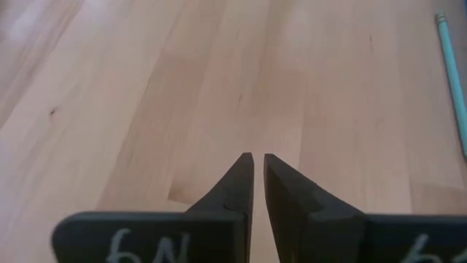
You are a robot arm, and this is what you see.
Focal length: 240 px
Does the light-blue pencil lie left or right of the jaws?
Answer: Right.
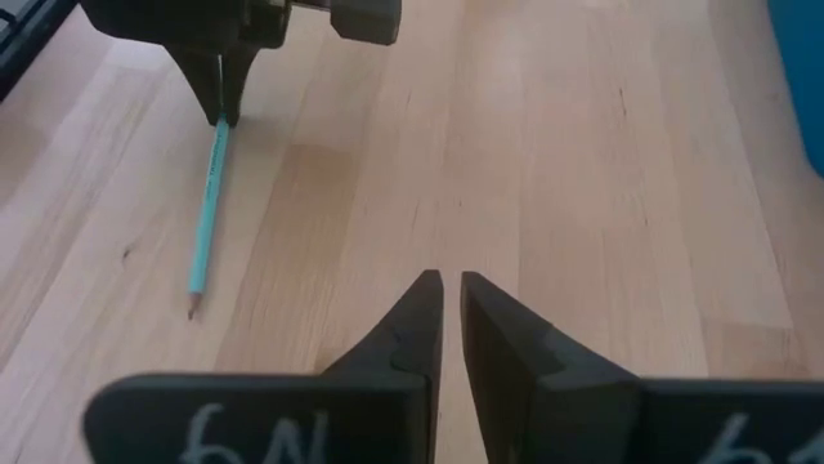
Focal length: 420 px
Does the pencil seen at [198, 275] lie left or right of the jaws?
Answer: Left.
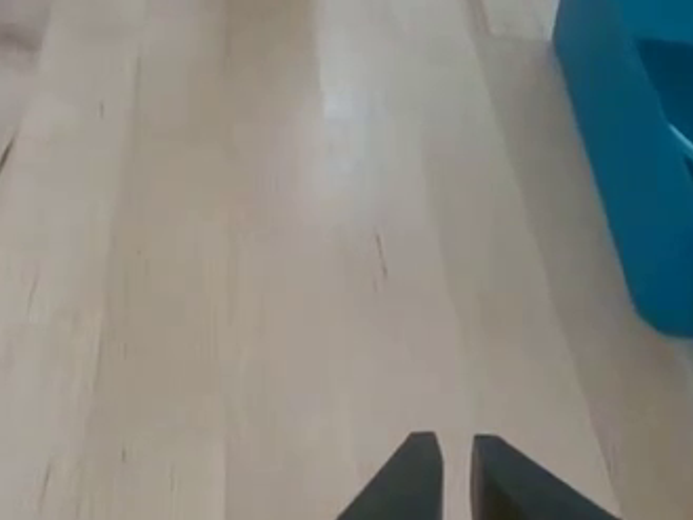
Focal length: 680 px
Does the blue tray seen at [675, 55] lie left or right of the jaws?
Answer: Right.
